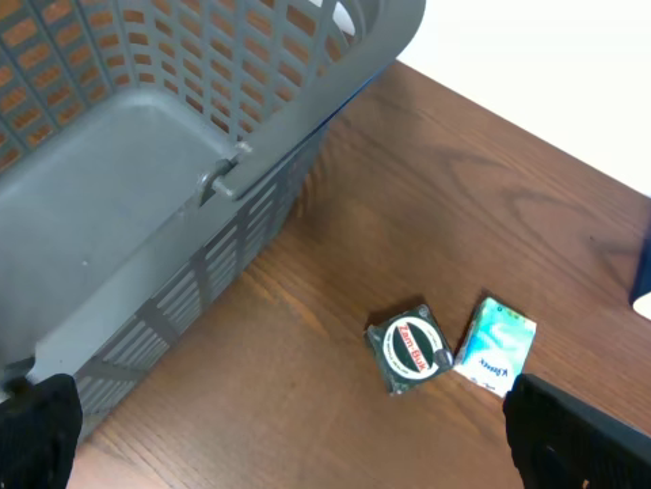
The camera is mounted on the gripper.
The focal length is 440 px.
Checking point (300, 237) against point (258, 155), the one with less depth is point (258, 155).
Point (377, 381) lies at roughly 16 in from the camera.
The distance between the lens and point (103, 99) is 18 in.
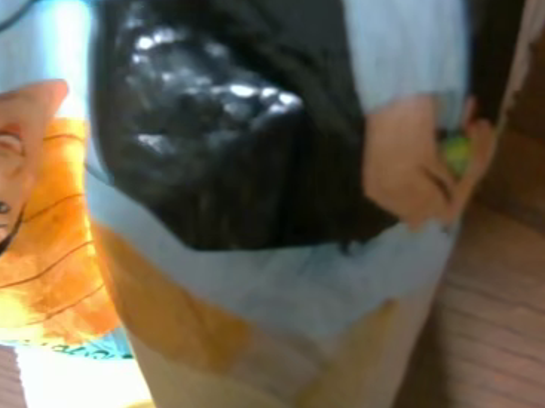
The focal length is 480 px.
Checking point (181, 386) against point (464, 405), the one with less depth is point (181, 386).
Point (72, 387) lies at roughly 5 in from the camera.
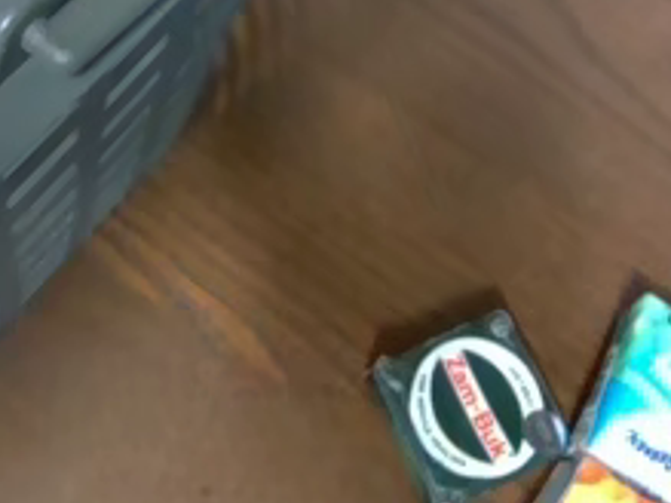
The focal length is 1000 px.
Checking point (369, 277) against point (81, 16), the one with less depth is point (81, 16).
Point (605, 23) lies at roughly 20 in from the camera.
